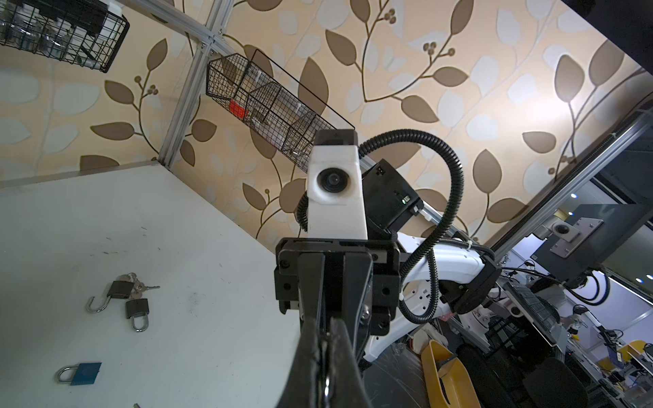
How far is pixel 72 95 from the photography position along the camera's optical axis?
0.483 m

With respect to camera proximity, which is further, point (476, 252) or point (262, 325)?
point (262, 325)

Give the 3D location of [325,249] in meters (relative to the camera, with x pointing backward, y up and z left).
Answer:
(-0.174, -0.032, 0.000)

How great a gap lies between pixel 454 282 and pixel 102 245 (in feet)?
2.320

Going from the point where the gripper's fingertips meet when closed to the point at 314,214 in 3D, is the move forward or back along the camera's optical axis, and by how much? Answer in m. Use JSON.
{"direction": "forward", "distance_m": 0.085}

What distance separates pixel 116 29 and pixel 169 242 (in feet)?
1.352

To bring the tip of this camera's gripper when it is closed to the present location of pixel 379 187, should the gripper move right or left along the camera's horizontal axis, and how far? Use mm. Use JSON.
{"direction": "right", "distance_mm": 58}

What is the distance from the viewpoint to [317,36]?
63.5 centimetres

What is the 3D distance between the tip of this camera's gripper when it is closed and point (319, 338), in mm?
11

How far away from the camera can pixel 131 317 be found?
40.4 cm

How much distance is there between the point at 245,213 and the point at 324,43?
573 millimetres

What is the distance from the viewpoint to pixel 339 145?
0.475ft

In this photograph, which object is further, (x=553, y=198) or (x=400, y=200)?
(x=553, y=198)

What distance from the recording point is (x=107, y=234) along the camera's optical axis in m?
0.491

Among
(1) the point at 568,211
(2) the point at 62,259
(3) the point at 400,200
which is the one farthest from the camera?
(1) the point at 568,211

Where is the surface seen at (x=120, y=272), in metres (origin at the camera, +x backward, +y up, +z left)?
(-0.450, -0.127, 0.408)

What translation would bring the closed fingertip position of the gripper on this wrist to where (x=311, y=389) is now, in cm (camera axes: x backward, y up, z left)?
(3.3, 0.4, 0.3)

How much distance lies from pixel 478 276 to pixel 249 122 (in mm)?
611

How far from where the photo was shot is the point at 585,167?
1.855ft

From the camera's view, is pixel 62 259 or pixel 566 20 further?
pixel 566 20

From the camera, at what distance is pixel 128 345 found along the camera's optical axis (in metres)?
0.377

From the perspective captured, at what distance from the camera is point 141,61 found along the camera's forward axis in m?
0.563

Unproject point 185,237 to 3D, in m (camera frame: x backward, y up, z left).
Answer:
(-0.604, -0.085, 0.373)

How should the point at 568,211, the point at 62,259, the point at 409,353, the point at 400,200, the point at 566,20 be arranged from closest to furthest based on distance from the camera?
1. the point at 400,200
2. the point at 62,259
3. the point at 566,20
4. the point at 568,211
5. the point at 409,353

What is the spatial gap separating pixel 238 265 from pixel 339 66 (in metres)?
0.597

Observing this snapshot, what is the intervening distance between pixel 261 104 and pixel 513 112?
680mm

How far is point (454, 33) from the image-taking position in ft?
1.881
